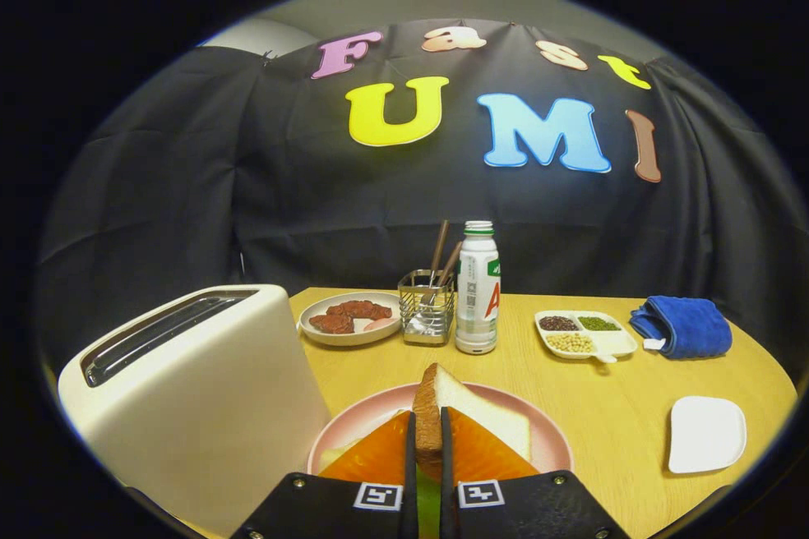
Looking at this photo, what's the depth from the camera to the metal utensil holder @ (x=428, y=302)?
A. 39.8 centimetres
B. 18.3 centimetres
A. 39.8 centimetres
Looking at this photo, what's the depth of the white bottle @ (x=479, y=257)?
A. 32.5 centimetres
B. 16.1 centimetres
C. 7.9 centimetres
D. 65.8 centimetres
A. 32.5 centimetres
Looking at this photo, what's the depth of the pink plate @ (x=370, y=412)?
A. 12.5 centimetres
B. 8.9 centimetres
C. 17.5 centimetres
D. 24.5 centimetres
D. 24.5 centimetres
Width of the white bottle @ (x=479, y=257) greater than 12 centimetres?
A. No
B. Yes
A. No
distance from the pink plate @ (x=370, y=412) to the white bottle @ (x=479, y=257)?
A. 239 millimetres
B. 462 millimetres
A. 239 millimetres
